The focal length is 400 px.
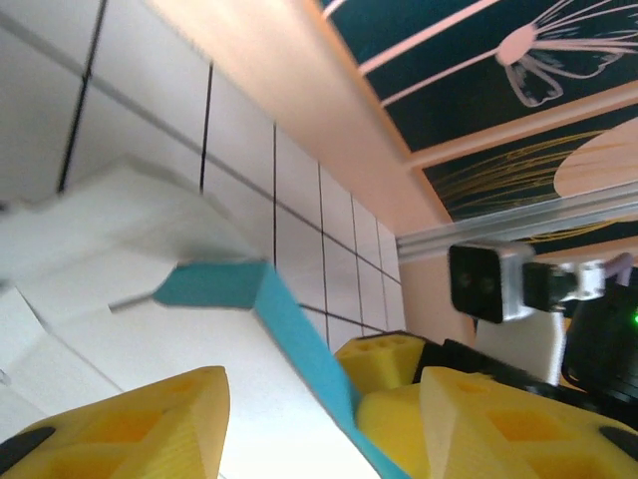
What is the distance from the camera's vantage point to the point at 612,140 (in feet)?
1.647

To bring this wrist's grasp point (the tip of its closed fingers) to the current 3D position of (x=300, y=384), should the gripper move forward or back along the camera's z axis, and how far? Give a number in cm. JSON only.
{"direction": "forward", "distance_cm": 4.9}

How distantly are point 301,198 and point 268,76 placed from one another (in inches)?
5.40

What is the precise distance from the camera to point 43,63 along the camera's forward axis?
21.9 centimetres

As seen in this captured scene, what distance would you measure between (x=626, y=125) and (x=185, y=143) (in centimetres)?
51.1

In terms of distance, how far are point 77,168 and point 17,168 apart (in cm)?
3.1

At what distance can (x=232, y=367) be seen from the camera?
0.144 m

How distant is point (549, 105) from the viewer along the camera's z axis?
17.09 inches

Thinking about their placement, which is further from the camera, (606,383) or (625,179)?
(625,179)

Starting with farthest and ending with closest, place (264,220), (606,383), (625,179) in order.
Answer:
1. (625,179)
2. (264,220)
3. (606,383)

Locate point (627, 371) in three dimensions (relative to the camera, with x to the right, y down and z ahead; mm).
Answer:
(174, 73, 219)

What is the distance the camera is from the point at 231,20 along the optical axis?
320 millimetres

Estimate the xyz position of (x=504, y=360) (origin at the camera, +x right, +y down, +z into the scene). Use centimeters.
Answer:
(10.3, 6.5, 21.5)

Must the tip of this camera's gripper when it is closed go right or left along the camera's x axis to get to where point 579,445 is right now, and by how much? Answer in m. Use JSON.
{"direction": "right", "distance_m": 0.038}

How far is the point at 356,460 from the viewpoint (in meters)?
0.165

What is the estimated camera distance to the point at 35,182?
0.201m

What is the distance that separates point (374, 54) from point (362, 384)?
0.291 metres

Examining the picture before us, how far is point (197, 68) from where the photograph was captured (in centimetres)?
34.0

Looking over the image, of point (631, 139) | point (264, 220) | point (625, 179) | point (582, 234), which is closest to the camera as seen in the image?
point (264, 220)

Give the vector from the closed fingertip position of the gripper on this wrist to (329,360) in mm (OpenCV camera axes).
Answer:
(3, 12, 61)

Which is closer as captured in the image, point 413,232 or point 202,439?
point 202,439

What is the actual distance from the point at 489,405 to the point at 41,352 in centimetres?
20.1

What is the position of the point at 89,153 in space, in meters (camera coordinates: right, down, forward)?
(-0.135, -0.052, 0.232)

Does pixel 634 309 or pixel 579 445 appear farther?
pixel 634 309

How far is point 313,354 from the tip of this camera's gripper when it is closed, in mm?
53

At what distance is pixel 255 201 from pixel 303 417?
25.0 cm

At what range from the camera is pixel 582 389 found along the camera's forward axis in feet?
0.759
